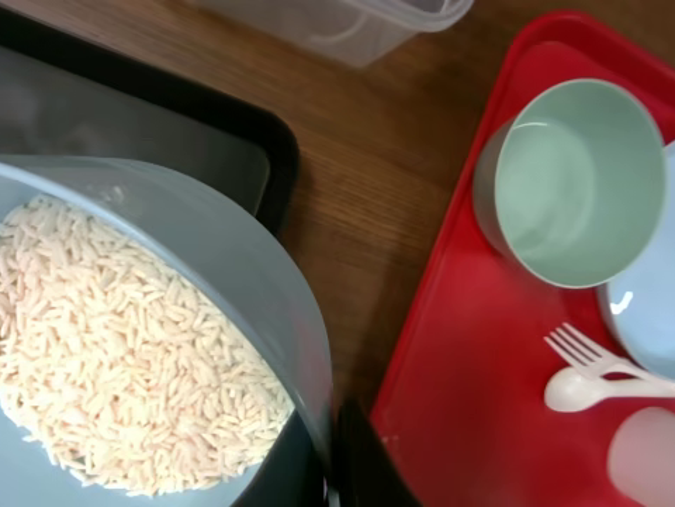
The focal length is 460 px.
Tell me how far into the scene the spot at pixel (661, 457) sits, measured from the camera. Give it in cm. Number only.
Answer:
31.9
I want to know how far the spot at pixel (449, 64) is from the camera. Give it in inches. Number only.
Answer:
11.3
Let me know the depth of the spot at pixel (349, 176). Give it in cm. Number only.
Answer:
27.7
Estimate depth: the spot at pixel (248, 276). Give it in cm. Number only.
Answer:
7.7
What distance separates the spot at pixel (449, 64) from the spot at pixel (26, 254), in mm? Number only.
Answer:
261
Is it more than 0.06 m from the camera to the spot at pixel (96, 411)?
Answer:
Yes
